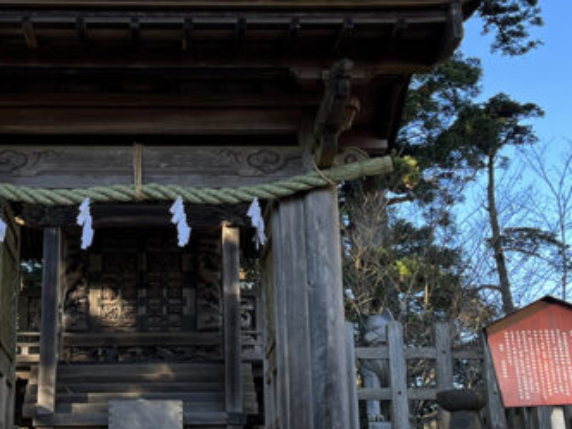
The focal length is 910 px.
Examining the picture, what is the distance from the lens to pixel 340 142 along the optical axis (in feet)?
26.4

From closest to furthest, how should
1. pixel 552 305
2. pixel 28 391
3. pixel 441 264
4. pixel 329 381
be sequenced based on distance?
pixel 552 305 < pixel 329 381 < pixel 28 391 < pixel 441 264

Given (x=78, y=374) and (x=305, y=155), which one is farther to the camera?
(x=78, y=374)

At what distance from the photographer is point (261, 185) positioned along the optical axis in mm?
7371

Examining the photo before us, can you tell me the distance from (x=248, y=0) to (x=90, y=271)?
1084 cm

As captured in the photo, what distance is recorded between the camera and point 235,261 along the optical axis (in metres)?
15.2

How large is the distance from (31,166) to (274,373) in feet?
8.66

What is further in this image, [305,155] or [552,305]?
[305,155]

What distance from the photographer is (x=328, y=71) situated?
23.0 ft

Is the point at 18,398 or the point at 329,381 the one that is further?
the point at 18,398

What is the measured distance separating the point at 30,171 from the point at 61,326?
321 inches

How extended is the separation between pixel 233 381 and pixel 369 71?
8132mm

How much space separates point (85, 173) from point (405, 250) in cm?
1122

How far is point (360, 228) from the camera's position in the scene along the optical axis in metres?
16.0

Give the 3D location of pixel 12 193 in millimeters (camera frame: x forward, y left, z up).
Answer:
(6944, 2129, 163)

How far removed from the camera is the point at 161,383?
49.6 feet

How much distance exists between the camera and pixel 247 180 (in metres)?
7.59

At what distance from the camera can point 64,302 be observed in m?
16.3

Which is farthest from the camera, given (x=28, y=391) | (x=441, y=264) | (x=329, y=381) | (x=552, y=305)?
(x=441, y=264)

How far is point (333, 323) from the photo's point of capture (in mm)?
7001

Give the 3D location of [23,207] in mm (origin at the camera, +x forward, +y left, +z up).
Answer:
(12142, 3579, 97)

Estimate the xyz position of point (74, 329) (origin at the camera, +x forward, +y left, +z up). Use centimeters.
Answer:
(1607, 380, -208)

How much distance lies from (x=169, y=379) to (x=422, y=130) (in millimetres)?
7496
